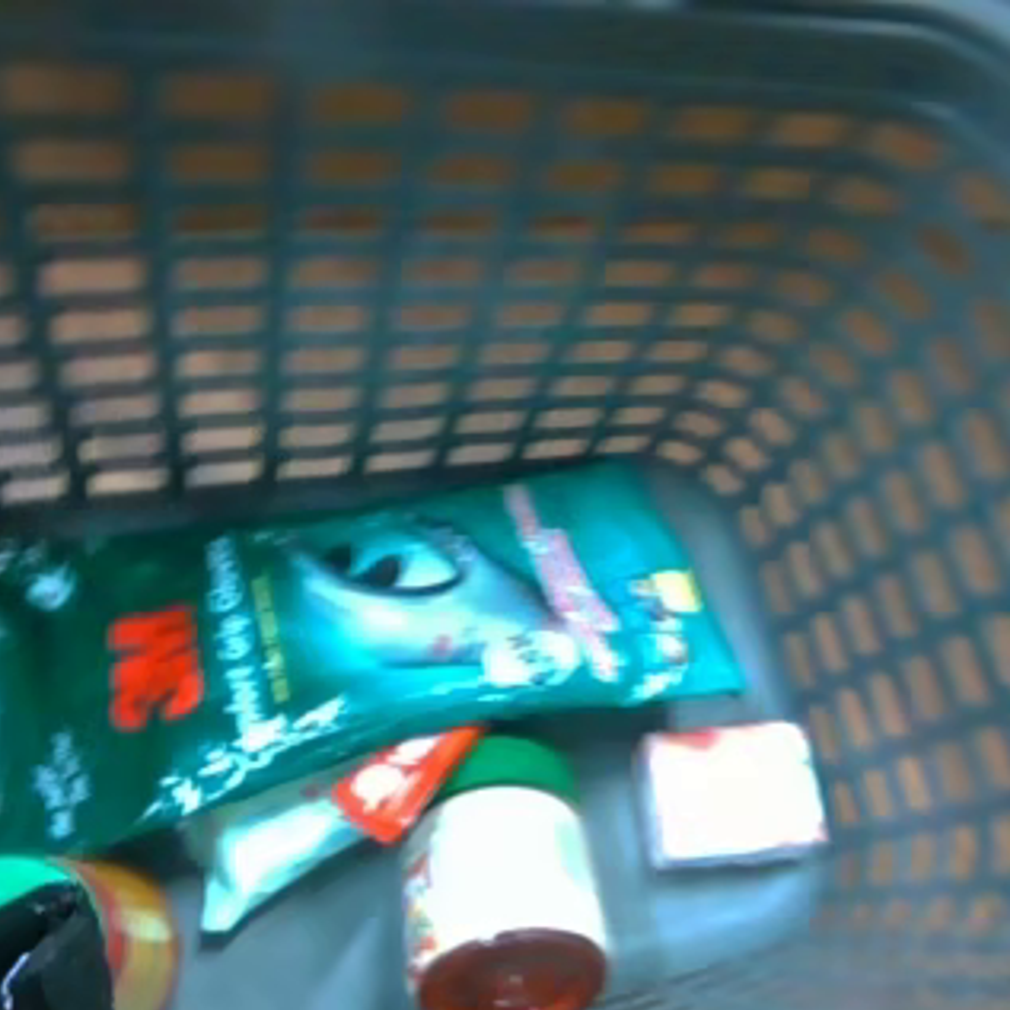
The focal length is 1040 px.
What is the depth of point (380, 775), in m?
0.343
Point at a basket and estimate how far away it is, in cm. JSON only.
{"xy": [55, 266], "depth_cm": 29.6}
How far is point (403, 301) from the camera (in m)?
0.352
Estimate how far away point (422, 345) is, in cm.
37.6
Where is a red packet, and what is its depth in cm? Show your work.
Location: (383, 798)
Endpoints: (355, 822), (446, 732)
Size in pixels = √((446 − 355)² + (822 − 732)²) = 128 px
Physical size ≈ 4.5 cm
Distance from the camera = focal length × physical size / size in pixels = 1040 × 4.5 / 128 = 36.6 cm
